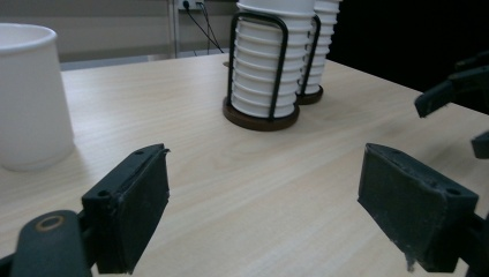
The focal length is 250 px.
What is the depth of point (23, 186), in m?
0.206
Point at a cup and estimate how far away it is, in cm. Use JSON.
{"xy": [29, 98], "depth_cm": 19.1}
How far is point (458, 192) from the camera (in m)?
0.063
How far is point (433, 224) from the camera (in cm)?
6.5
